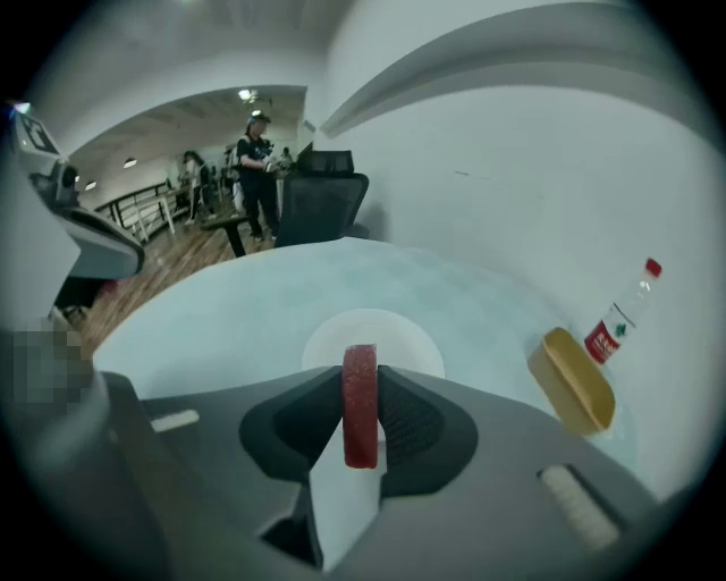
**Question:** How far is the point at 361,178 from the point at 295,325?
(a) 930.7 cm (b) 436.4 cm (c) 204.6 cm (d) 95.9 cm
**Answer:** d

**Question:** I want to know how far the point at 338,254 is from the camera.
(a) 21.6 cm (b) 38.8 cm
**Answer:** b

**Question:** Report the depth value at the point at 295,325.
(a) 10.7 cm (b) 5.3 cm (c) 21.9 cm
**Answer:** c

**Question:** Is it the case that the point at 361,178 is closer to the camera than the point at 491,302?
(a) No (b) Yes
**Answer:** a

